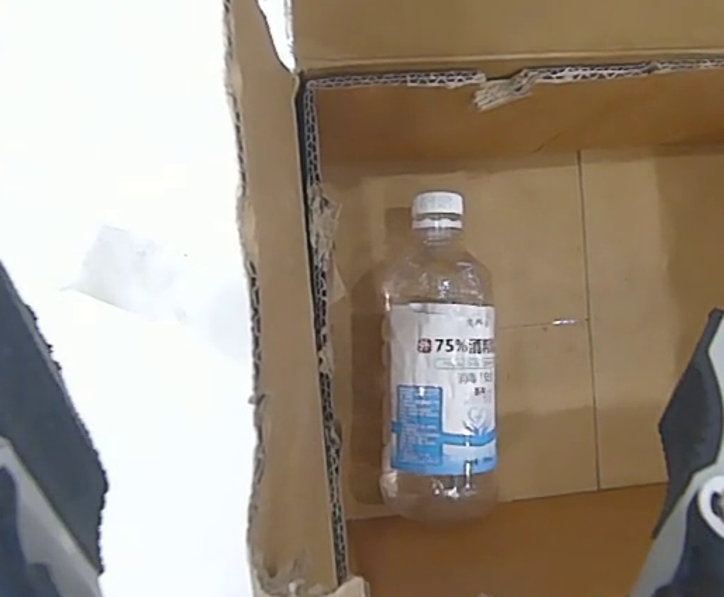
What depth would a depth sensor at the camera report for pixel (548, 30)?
10.3 inches.

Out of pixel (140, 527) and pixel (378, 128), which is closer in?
Closer: pixel (378, 128)

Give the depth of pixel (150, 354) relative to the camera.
That's 16.2 inches.

